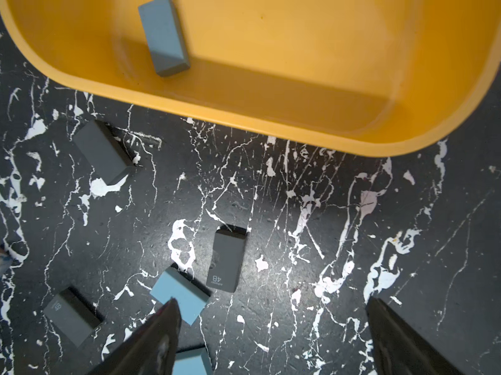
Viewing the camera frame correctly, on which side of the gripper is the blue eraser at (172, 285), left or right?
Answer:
Left.
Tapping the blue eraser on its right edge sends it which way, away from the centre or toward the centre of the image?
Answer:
Away from the centre.
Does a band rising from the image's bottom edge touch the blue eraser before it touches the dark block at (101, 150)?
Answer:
Yes.
